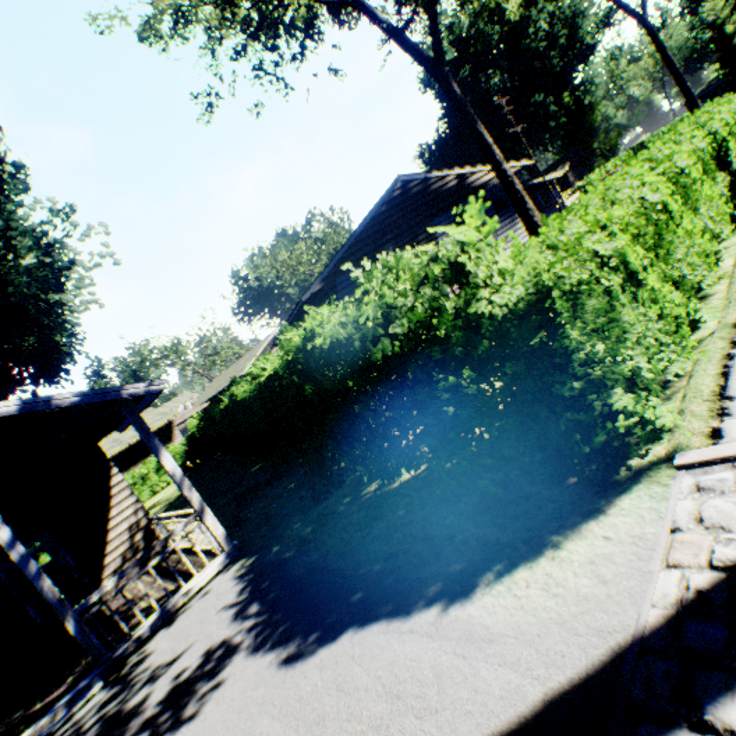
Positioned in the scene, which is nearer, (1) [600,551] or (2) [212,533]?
(1) [600,551]

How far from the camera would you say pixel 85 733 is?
5826mm

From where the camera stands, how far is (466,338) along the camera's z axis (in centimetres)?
432

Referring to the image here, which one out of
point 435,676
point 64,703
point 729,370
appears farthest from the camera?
point 64,703

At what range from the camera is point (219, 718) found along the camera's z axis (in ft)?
14.7

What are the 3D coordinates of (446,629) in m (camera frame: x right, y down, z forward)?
(0.67, 2.22, 3.76)

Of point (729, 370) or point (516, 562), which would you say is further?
point (729, 370)

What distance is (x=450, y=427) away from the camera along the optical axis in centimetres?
500

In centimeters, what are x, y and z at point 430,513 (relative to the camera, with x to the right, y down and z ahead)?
(81, 189, 577)

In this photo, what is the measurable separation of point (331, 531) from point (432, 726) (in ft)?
14.0

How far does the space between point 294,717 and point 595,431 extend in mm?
3716

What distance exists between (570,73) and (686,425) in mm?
85525

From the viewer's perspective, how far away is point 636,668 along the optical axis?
259cm

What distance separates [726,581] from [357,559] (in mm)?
4046

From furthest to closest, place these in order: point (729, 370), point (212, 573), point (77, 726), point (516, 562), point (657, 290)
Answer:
point (212, 573)
point (77, 726)
point (657, 290)
point (729, 370)
point (516, 562)

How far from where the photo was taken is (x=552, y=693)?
275cm

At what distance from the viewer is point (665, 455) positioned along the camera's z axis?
4107mm

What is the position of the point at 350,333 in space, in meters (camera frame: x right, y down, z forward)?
(-0.18, -0.36, 4.74)

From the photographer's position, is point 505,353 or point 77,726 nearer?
point 505,353

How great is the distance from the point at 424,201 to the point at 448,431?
1683cm

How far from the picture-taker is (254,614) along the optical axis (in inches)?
241

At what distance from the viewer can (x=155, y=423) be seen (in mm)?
42201

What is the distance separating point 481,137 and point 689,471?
1593cm
